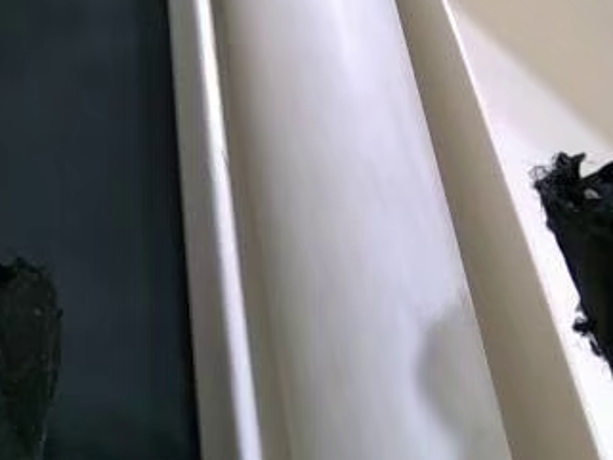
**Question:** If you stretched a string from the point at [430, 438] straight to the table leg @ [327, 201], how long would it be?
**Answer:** approx 0.04 meters

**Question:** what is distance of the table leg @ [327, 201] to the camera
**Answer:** Somewhere near 0.13 meters.

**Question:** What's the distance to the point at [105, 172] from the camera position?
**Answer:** That's 0.16 meters.

